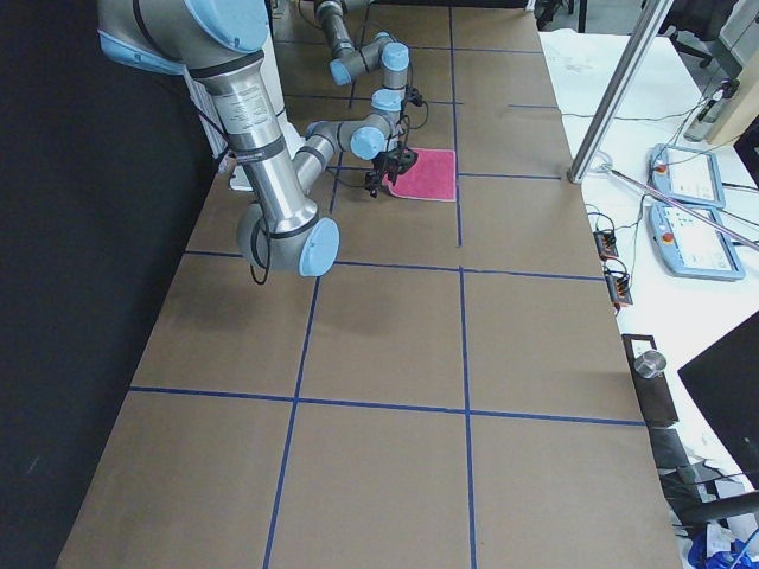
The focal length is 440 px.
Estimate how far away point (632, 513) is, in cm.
88.6
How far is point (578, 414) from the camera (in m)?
1.002
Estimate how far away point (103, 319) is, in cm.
106.6
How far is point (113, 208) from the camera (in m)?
1.057
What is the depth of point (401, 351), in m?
1.091
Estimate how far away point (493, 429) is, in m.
0.981
